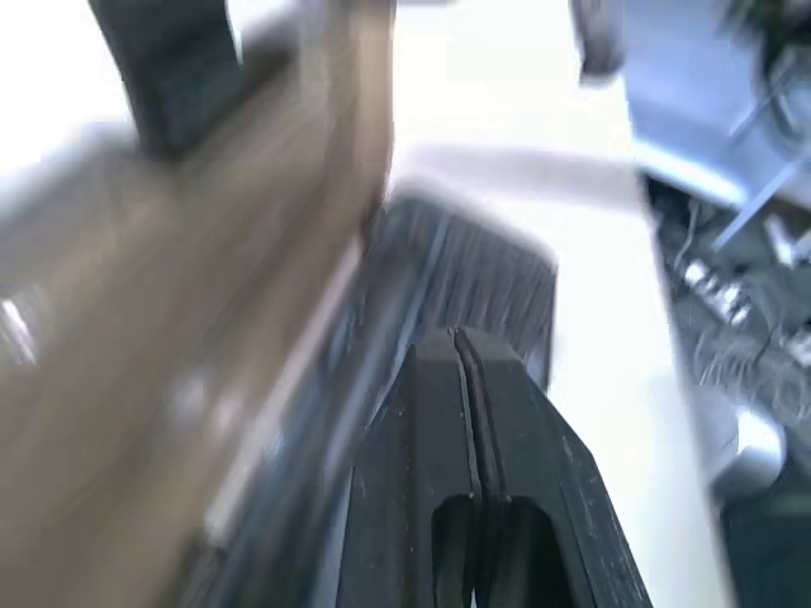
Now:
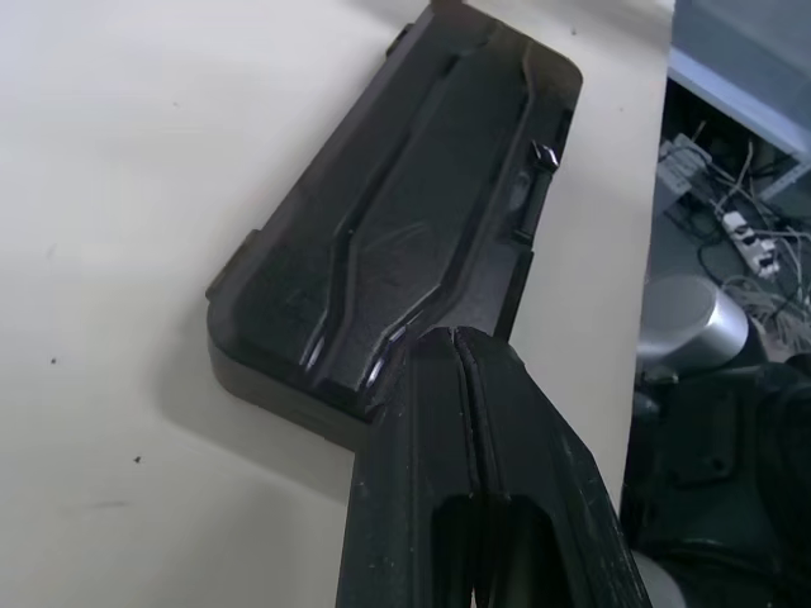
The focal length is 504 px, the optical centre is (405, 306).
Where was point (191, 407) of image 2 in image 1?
out of view
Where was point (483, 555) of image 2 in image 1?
on the gripper
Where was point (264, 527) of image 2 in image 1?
out of view
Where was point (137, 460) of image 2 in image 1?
out of view
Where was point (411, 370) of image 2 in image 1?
on the gripper
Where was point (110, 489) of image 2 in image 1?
out of view
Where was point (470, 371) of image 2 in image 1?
on the gripper
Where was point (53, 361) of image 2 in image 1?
out of view
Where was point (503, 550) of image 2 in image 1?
on the gripper
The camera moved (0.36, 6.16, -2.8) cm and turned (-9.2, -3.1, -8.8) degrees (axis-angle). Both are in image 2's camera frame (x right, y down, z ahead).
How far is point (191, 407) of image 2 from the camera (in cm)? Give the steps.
Same point in image 1: out of view, so can't triangulate
Depth by eye ≈ 13.8 cm
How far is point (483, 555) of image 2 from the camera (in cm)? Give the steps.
Same point in image 1: it moves with the camera, so can't triangulate
Depth by eye ≈ 5.9 cm
